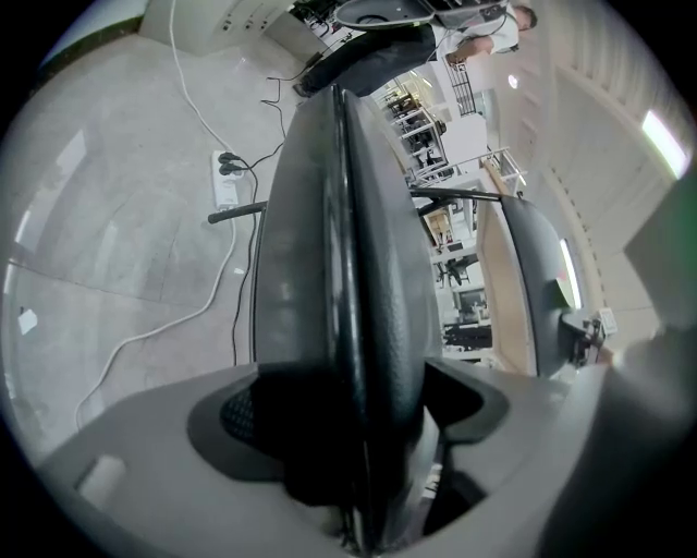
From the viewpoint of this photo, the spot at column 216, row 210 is 36.0 cm away.
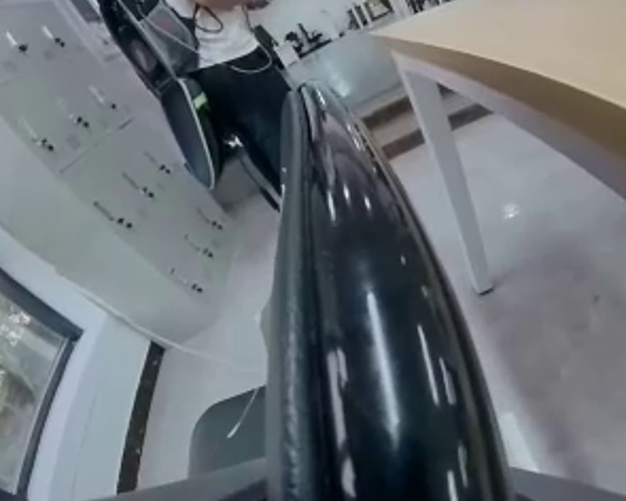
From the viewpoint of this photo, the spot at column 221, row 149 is 126.4 cm away.
